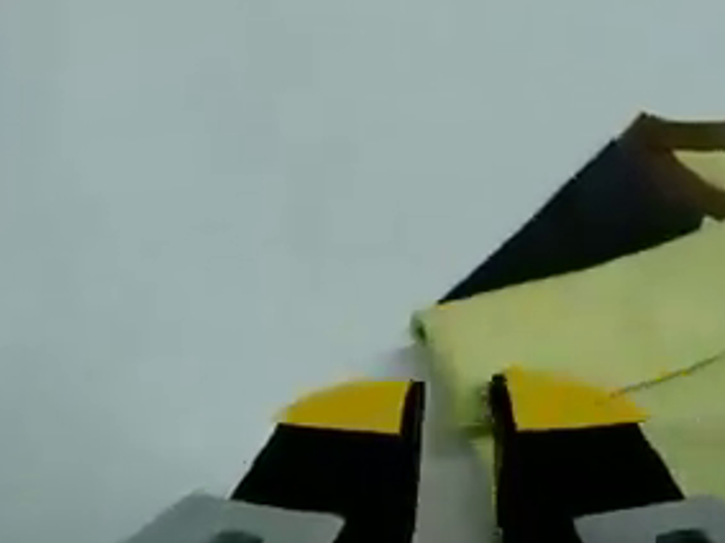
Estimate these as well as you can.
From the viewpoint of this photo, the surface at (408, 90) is 209 mm away.
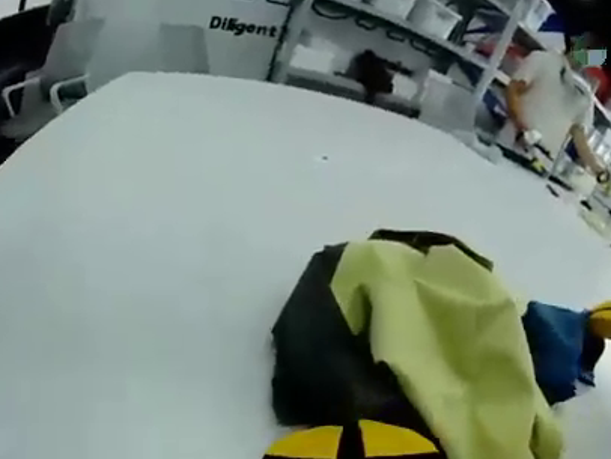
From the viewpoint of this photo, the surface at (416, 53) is 2530 mm away.
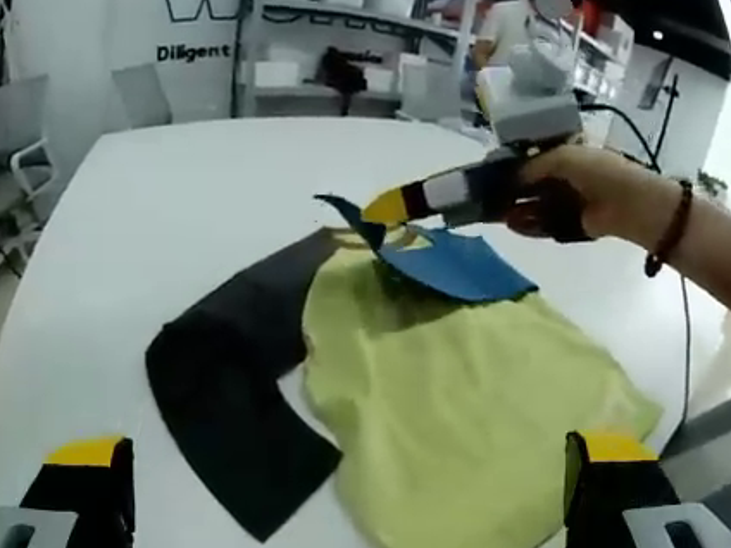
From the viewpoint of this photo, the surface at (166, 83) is 2007 mm away.
